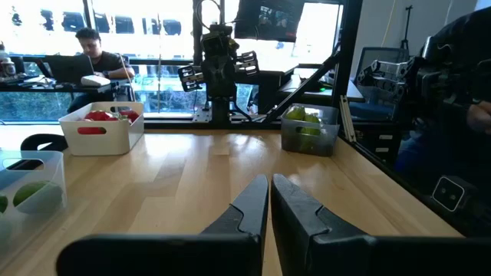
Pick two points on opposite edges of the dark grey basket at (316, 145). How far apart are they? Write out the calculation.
True size ≈ 13.0 cm
Opposite edges: (281, 126), (337, 132)
Size in the image = √((337 - 281)² + (132 - 126)²) = 56 px
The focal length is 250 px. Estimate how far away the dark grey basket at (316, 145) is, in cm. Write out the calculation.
Depth = focal length × true size / size in the image = 250 × 13.0 / 56 = 58.0 cm
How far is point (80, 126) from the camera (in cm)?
52.9
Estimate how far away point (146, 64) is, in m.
3.35
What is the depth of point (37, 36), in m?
3.06
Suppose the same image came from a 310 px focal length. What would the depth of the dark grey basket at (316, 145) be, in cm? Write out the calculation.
Depth = focal length × true size / size in the image = 310 × 13.0 / 56 = 72.0 cm
